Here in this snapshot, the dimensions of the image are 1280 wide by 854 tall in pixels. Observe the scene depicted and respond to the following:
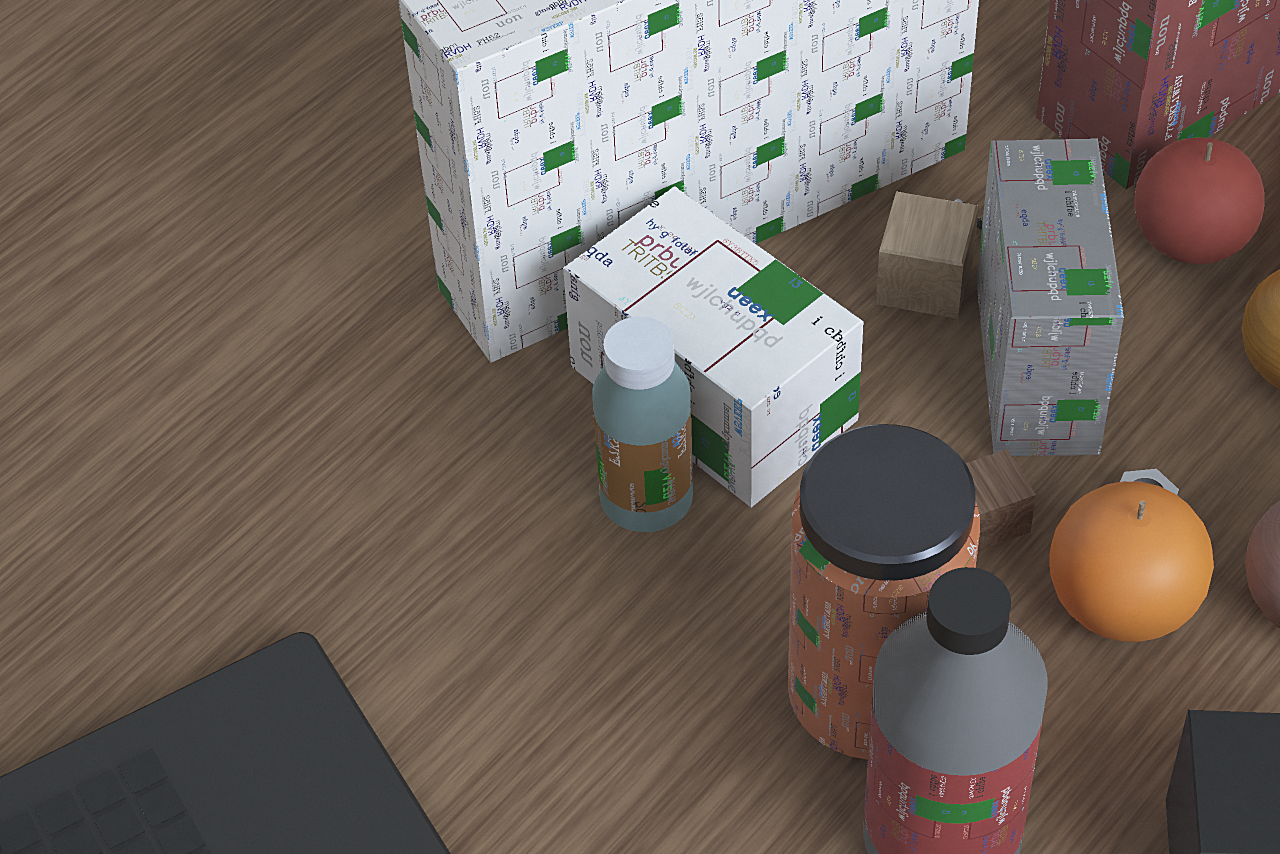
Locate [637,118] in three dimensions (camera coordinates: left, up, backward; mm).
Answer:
(1, 139, -1178)

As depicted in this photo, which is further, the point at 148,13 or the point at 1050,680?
the point at 148,13

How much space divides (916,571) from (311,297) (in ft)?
1.33

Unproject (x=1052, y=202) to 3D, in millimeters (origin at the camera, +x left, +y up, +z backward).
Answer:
(-185, 101, -1167)

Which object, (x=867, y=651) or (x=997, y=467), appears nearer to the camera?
(x=867, y=651)

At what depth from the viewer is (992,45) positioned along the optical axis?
1372mm

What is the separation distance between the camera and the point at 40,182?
133.2 centimetres

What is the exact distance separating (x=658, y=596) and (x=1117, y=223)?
31.7 cm

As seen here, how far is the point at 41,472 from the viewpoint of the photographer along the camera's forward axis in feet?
3.99

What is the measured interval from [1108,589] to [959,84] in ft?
1.00

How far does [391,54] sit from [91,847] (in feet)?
1.61

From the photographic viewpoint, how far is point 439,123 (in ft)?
3.78

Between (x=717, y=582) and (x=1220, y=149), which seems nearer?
(x=717, y=582)

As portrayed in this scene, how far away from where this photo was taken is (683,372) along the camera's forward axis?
3.746 ft

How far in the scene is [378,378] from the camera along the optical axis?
1244 millimetres

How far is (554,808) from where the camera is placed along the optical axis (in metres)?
1.09

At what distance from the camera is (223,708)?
111.7 cm
